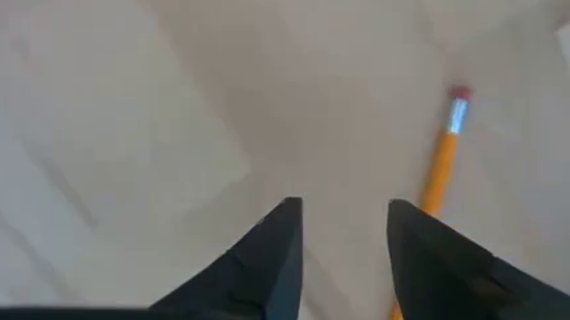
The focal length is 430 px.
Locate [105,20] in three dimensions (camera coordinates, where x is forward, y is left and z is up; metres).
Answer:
(0.166, 0.068, 0.053)

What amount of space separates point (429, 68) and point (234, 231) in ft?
0.362

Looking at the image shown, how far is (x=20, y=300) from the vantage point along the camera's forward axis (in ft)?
0.637

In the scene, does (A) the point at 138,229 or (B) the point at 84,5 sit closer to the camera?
(B) the point at 84,5

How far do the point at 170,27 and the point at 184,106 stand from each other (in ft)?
0.103

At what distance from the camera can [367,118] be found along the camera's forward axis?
18.4cm

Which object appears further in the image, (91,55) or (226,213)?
(226,213)

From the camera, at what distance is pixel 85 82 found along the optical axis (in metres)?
0.172

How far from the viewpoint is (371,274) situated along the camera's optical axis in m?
0.203

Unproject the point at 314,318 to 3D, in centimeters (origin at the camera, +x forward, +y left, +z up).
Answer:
(20.7, -1.4, -7.5)

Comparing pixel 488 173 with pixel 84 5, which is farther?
pixel 488 173

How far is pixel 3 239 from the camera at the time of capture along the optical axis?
0.186 m

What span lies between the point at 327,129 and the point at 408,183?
0.045 m

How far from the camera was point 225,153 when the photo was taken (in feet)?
0.601

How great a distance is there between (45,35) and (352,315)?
179 millimetres

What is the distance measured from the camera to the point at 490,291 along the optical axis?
60 millimetres

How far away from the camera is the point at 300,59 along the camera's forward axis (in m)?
0.175

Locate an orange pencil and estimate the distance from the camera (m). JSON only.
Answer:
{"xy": [441, 170], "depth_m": 0.188}
